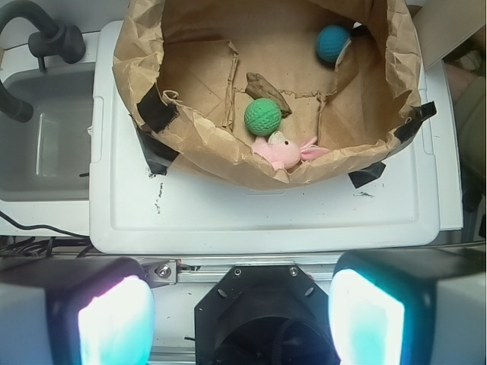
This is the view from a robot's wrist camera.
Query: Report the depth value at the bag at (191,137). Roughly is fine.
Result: Maybe 17 cm.
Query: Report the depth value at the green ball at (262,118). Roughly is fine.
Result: Maybe 25 cm.
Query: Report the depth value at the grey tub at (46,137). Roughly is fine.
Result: Maybe 37 cm.
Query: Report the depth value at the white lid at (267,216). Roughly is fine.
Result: Maybe 28 cm.
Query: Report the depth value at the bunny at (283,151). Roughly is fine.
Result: Maybe 25 cm.
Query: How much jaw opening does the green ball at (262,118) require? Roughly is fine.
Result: Around 4 cm, I'd say.
